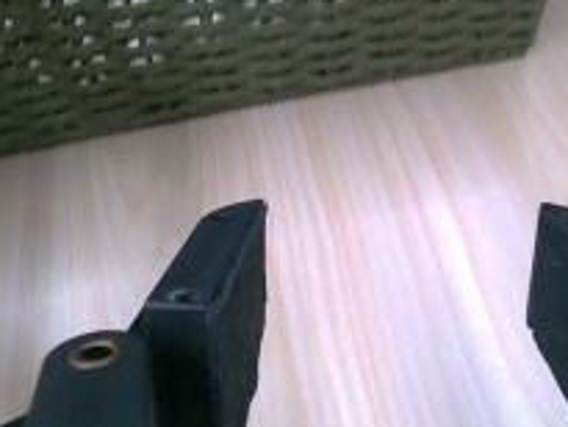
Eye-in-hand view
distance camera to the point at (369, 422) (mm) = 209
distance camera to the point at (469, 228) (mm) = 249
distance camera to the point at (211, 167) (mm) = 281
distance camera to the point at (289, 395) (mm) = 218
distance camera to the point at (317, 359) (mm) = 224
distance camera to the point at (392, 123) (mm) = 286
